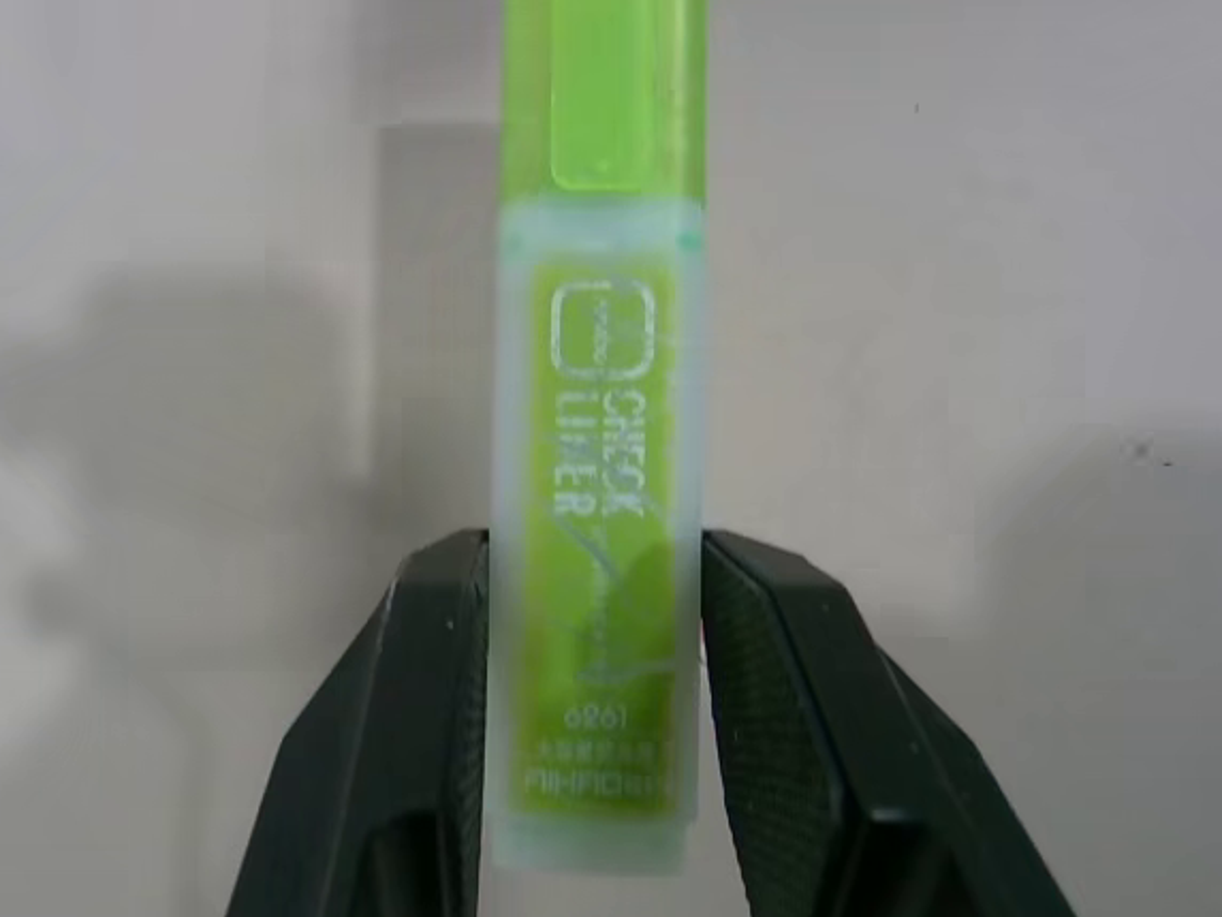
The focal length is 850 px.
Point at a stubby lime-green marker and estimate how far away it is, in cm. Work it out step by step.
Location: (603, 163)
Edges: (496, 426), (699, 430)
Span in the image = √((699 − 496)² + (430 − 426)²) = 203 px
Physical span ≈ 2.2 cm
Distance from the camera = focal length × physical span ÷ span in the image = 850 × 2.2 ÷ 203 = 9.2 cm
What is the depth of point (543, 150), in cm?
9.2
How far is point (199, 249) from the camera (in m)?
0.171
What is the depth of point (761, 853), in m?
0.073
